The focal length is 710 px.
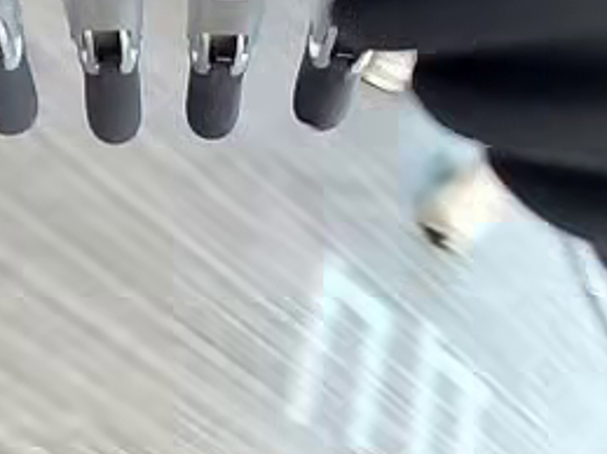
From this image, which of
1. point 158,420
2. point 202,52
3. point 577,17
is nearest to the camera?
point 577,17

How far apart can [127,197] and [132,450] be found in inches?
10.52

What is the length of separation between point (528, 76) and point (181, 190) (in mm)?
815

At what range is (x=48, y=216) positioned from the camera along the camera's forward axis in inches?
28.28

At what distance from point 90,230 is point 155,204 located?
0.333ft

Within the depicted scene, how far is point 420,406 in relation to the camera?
111.8cm

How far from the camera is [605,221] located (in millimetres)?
79

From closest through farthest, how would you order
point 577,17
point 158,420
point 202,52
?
1. point 577,17
2. point 202,52
3. point 158,420

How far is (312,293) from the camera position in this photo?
3.298 ft

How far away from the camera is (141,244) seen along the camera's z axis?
2.635 feet

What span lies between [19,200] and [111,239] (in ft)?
0.38

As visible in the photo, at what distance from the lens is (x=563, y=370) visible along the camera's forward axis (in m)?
1.50

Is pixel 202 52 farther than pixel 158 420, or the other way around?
pixel 158 420

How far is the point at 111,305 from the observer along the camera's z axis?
0.75 meters

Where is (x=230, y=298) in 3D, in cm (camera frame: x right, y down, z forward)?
(-9.0, 8.6, 88.7)

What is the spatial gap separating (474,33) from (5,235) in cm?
68.5

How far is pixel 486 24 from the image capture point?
0.06 meters

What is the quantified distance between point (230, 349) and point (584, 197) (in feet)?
2.65

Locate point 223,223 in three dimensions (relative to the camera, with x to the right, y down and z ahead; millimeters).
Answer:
(-102, -5, 912)

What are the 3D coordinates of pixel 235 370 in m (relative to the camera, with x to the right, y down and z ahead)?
(-0.082, 0.167, 0.864)

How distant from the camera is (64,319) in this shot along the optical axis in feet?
2.32

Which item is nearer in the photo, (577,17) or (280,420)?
(577,17)
